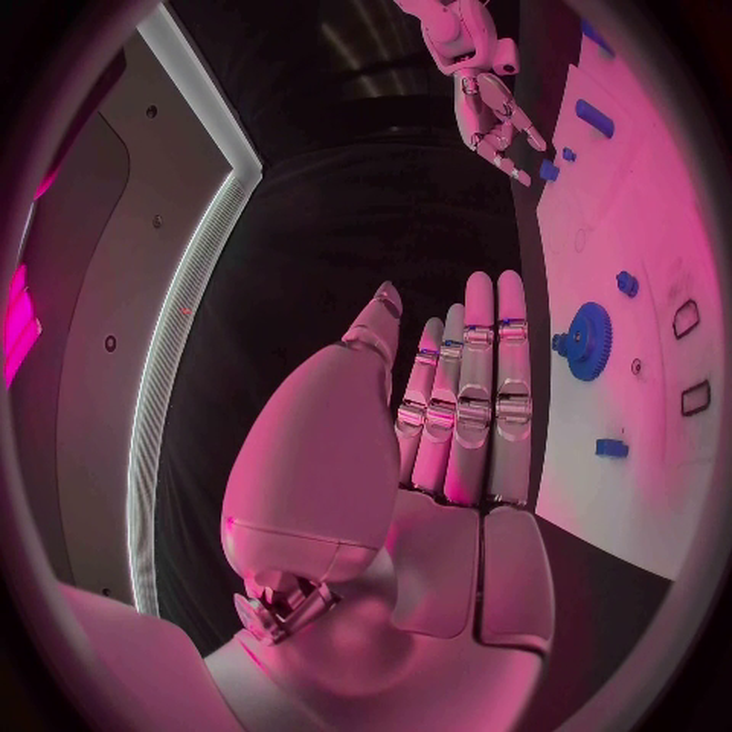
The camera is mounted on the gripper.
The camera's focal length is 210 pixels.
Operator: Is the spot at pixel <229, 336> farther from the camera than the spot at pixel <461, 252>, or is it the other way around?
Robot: the spot at pixel <229, 336>
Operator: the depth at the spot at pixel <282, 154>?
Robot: Estimated at 115.7 centimetres.
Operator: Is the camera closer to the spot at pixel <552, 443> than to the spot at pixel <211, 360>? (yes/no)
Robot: Yes.
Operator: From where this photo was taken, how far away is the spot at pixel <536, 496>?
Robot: The spot at pixel <536, 496> sits about 17.5 centimetres away.
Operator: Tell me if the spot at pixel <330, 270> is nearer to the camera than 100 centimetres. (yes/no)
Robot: Yes.
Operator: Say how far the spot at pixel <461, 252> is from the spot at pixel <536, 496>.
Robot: Close to 58.1 centimetres.
